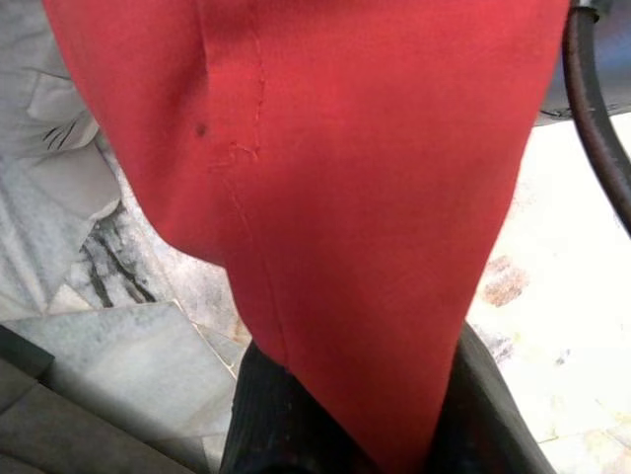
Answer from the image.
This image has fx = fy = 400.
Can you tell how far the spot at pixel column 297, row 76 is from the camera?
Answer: about 5.6 cm
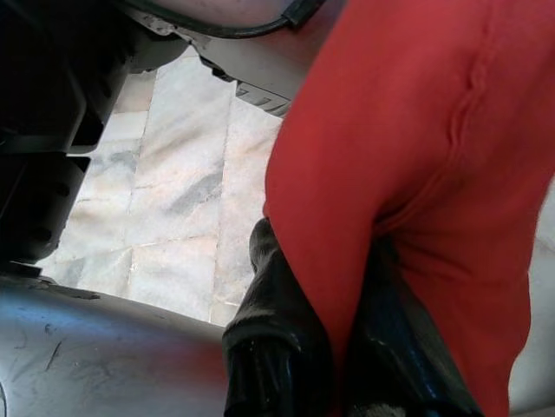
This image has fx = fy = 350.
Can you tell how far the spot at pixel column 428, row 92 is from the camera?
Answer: about 6.1 cm
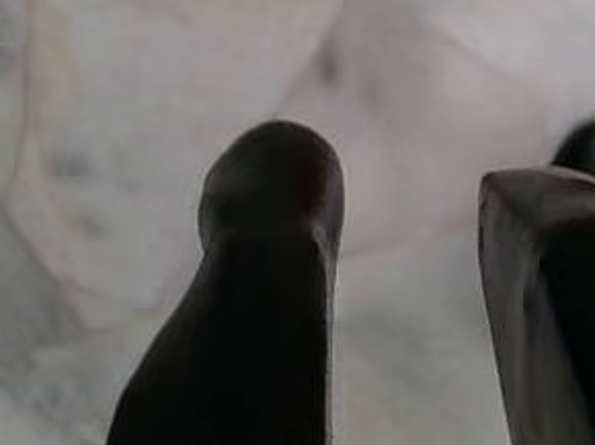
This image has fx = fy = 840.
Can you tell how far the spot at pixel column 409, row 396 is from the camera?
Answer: about 65.6 cm
